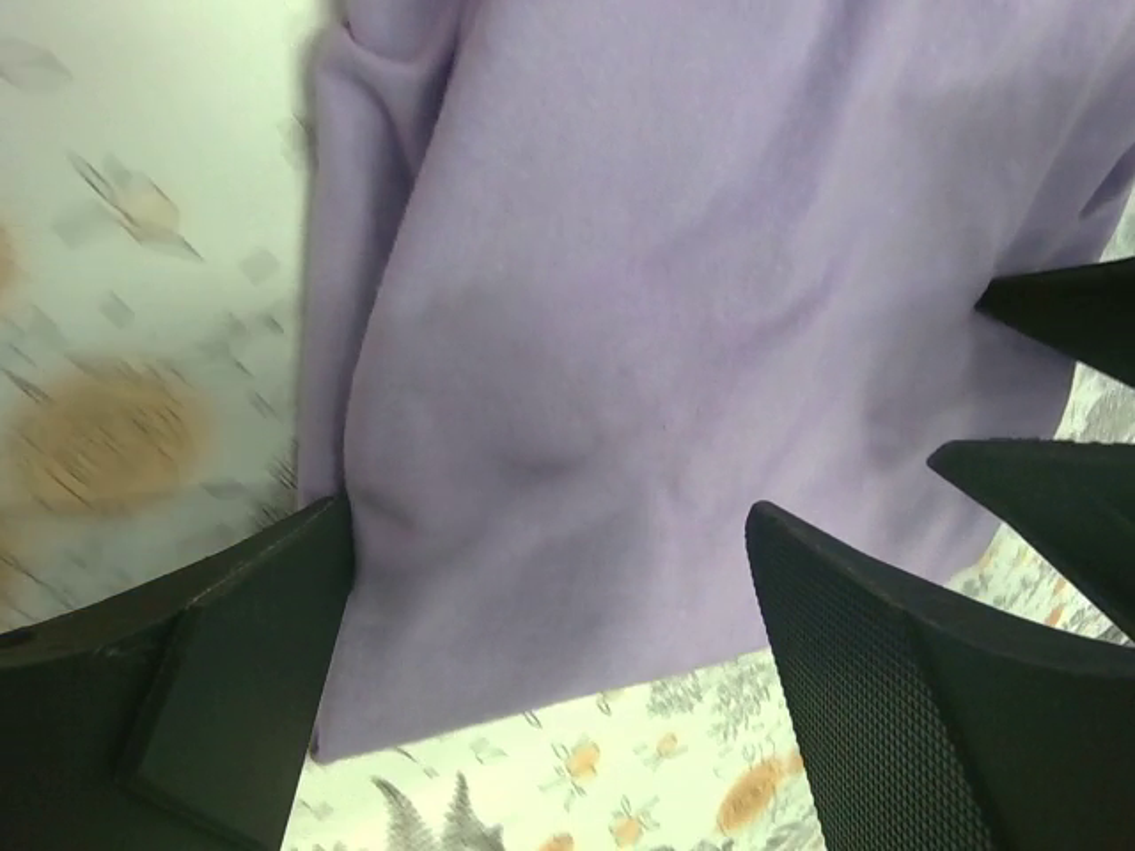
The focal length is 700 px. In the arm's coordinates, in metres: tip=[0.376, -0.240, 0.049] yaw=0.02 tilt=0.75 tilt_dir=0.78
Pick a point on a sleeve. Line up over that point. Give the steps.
Sleeve: at (383, 62)
Spot straight below the gripper: (513, 490)
Error right in the picture ~ -0.020 m
Error up in the picture ~ 0.087 m
Picture right, in the arm's axes = (cos(yaw), sin(yaw)) = (cos(0.02), sin(0.02)) = (1.000, 0.020)
Picture up, in the arm's axes = (-sin(yaw), cos(yaw)) = (-0.020, 1.000)
Move = error right * picture right + error up * picture up = -0.020 * (1.000, 0.020) + 0.087 * (-0.020, 1.000) = (-0.022, 0.087) m
Target = tip + move = (0.376, -0.240) + (-0.022, 0.087) = (0.354, -0.153) m
Length of the move = sqrt((-0.022)**2 + 0.087**2) = 0.090 m
Lined up before moving (within 0.02 m)? 0.090 >= 0.02, so no
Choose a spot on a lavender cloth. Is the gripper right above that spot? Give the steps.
Lavender cloth: at (657, 257)
Spot straight below the gripper: (513, 490)
Error right in the picture ~ 0.040 m
Error up in the picture ~ 0.049 m
Picture right, in the arm's axes = (cos(yaw), sin(yaw)) = (cos(0.02), sin(0.02)) = (1.000, 0.020)
Picture up, in the arm's axes = (-sin(yaw), cos(yaw)) = (-0.020, 1.000)
Move = error right * picture right + error up * picture up = 0.040 * (1.000, 0.020) + 0.049 * (-0.020, 1.000) = (0.039, 0.050) m
Target = tip + move = (0.376, -0.240) + (0.039, 0.050) = (0.415, -0.190) m
Length of the move = sqrt(0.039**2 + 0.050**2) = 0.063 m
Lined up (within 0.02 m)? 0.063 >= 0.02, so no
